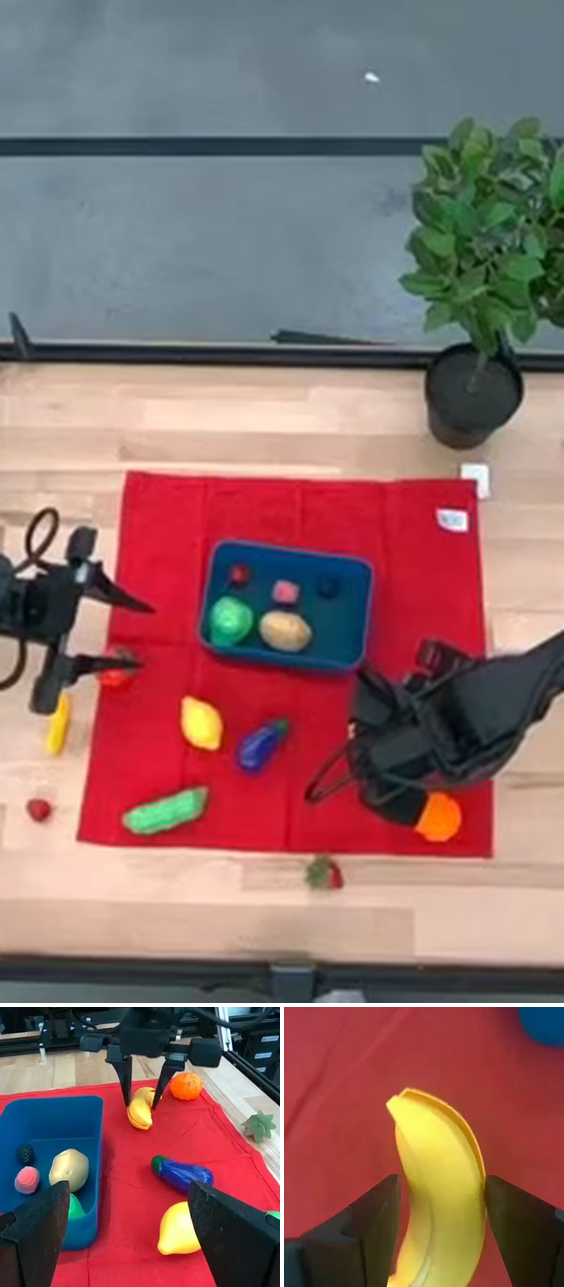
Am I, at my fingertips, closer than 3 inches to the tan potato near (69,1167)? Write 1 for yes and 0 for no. 0
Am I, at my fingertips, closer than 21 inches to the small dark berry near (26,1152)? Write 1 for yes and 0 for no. 1
